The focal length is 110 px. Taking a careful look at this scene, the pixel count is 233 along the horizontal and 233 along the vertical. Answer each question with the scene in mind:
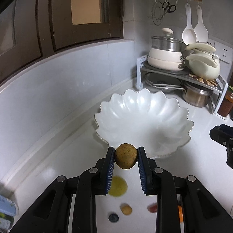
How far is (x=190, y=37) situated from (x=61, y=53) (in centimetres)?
49.9

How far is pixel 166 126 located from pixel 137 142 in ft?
0.38

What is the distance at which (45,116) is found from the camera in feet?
0.89

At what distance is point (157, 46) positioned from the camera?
0.36 m

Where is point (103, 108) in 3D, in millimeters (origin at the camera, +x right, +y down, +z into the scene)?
(-41, -26, 344)

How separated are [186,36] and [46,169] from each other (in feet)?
2.35

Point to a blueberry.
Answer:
(113,217)

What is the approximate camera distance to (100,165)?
0.276 ft

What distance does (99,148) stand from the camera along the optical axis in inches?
12.02

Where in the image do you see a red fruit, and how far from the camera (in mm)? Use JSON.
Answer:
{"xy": [152, 208], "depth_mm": 159}

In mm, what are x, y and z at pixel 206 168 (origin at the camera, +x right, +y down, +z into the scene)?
(250, 145, 203)

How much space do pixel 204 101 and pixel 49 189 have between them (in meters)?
0.55

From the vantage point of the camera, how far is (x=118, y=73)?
453 millimetres

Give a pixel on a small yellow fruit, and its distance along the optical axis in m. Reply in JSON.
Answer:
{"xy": [126, 209], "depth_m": 0.162}

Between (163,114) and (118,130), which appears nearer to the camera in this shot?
(118,130)

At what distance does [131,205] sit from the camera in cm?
18.0

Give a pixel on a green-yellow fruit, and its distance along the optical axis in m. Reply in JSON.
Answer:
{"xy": [117, 186], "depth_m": 0.187}

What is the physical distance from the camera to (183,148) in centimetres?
26.9

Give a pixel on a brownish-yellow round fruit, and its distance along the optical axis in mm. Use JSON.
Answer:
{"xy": [125, 158], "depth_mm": 101}

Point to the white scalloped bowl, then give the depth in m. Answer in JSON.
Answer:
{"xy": [143, 114], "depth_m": 0.382}

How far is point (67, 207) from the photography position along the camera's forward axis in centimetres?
4.2

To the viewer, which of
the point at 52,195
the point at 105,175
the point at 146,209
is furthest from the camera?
the point at 146,209

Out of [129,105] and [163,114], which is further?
[129,105]
